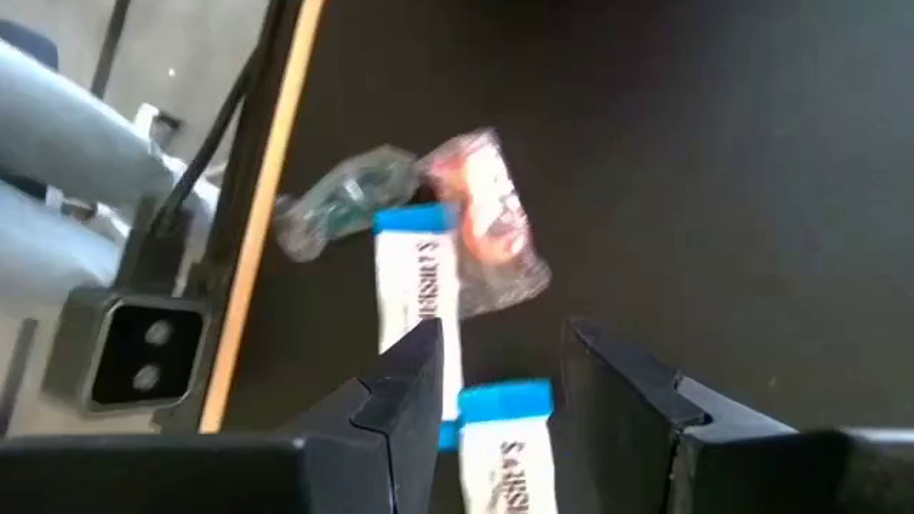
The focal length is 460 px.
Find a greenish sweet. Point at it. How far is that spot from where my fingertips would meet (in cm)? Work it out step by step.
Where the fingertips would meet: pixel (510, 336), depth: about 10.9 cm
Greenish sweet: pixel (336, 213), depth: about 19.0 cm
Forward = object depth - fingertip depth = 19.0 - 10.9 = 8.1 cm
Right of the fingertips: about -6.4 cm
Down from the fingertips: about -3.7 cm
Straight-line distance = sqrt(forward^2 + right^2 + down^2) = sqrt(8.1^2 + (-6.4)^2 + (-3.7)^2) = 11.0 cm
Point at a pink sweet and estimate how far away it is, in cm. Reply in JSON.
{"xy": [486, 230], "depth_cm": 17.6}
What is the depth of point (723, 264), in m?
0.16
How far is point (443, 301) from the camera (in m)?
0.17
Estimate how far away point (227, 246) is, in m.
0.22
